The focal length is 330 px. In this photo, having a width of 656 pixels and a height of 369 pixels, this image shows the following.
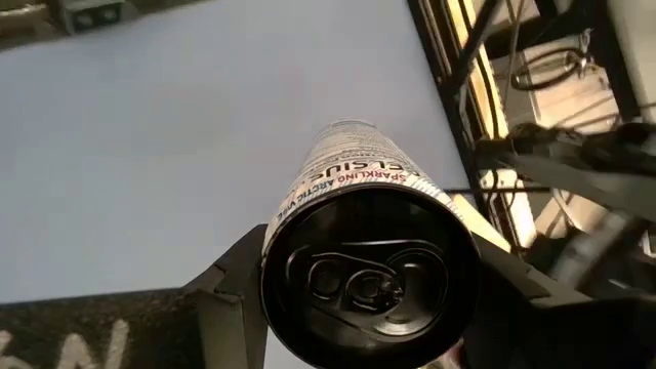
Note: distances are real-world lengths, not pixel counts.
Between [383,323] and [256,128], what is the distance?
316 millimetres

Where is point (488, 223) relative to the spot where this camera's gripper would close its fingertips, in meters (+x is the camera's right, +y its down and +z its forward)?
(0.252, 0.045, 0.453)

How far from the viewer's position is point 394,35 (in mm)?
490

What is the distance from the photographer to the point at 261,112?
36.8cm

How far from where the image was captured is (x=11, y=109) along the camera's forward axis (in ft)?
0.801

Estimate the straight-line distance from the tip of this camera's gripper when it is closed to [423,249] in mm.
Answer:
35

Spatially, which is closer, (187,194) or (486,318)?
(486,318)

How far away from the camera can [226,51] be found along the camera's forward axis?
345 mm

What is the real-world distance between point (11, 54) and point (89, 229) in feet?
0.463

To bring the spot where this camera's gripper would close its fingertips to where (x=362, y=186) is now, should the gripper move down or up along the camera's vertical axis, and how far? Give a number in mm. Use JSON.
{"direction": "up", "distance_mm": 19}

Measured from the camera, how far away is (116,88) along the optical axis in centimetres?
28.6

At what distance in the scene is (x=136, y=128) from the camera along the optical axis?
0.969 ft

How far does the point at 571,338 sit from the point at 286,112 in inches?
14.31

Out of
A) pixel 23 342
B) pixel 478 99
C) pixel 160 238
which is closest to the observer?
pixel 23 342

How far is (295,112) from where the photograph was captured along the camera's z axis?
15.43 inches

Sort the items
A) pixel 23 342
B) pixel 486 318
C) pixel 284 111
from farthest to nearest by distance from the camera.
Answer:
1. pixel 284 111
2. pixel 486 318
3. pixel 23 342

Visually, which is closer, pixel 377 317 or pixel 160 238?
pixel 377 317

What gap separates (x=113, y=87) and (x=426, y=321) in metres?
0.320

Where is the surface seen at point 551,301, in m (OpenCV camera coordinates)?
(0.041, 0.021, 0.061)

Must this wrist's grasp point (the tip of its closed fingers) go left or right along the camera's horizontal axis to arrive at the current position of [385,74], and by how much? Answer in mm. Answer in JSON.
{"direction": "right", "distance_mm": 65}

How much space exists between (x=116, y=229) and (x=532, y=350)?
12.50 inches

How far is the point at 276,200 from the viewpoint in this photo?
0.376 metres

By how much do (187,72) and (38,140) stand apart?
133mm

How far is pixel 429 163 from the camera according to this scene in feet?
1.761

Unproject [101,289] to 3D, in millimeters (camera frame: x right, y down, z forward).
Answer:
(-196, 87, 277)

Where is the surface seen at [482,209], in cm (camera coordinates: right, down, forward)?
(27.3, 4.2, 60.9)

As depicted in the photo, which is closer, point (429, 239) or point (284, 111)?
point (429, 239)
